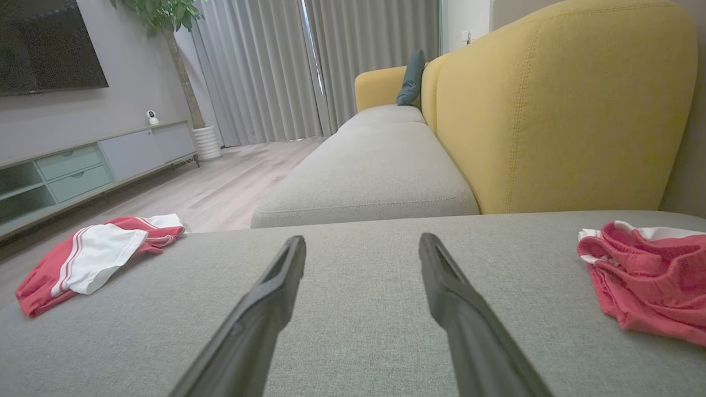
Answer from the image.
From the camera, how far is the spot at x=159, y=152? -> 8.6 feet.
Depth order question: does the spot at x=559, y=35 come after the spot at x=249, y=83 going away from the camera? Reply YES or NO. -> NO.
Guess how far the spot at x=435, y=274 is from the lens. -> 0.3 feet.
Which sits further from the lens, the spot at x=289, y=163 or the spot at x=273, y=77? -> The spot at x=273, y=77.
